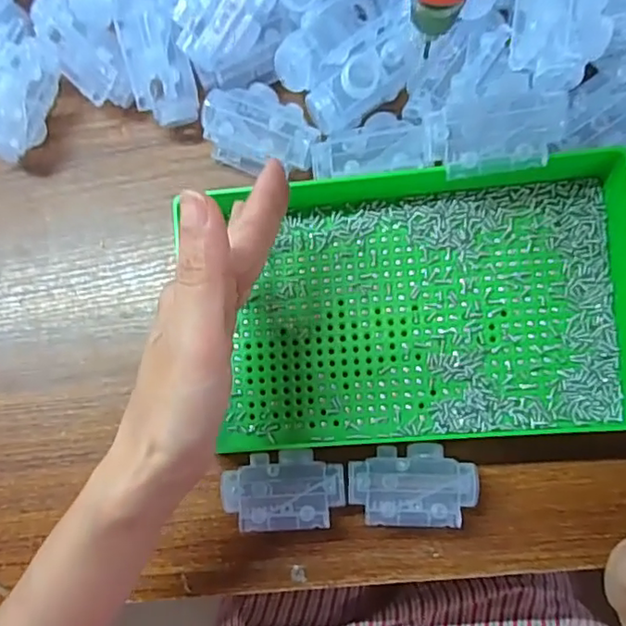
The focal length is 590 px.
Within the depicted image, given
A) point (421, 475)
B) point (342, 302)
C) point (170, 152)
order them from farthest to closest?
1. point (170, 152)
2. point (342, 302)
3. point (421, 475)

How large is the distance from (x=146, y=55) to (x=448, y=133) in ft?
0.593

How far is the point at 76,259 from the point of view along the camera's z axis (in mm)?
385

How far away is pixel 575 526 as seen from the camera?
1.072 feet

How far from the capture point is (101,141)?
40.2 centimetres

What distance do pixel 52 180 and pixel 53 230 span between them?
34mm

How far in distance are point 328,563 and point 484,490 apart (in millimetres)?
102

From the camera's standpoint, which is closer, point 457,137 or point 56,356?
point 457,137

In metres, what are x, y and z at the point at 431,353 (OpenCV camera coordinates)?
(0.068, 0.025, 0.342)

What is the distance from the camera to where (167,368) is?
22.8 centimetres

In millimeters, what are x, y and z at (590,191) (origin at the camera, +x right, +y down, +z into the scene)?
(154, -65, 355)

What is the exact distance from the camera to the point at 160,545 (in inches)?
13.35

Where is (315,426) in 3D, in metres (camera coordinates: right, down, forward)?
(0.001, 0.068, 0.339)

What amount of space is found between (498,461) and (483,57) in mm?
225

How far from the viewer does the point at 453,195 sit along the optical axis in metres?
0.361

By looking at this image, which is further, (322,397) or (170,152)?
(170,152)

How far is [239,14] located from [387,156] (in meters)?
0.111

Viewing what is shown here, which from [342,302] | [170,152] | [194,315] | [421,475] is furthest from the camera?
[170,152]

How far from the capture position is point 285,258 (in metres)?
0.362

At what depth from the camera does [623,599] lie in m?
0.279

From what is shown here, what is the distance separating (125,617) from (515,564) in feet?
3.231

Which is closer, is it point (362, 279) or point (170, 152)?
point (362, 279)

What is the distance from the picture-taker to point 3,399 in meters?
0.369
